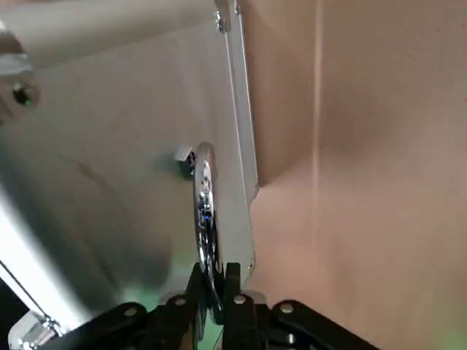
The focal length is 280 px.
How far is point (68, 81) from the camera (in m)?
0.108
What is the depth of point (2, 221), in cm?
9.6
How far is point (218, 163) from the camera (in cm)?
23.9
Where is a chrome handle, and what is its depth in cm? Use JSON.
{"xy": [208, 242], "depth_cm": 13.2}
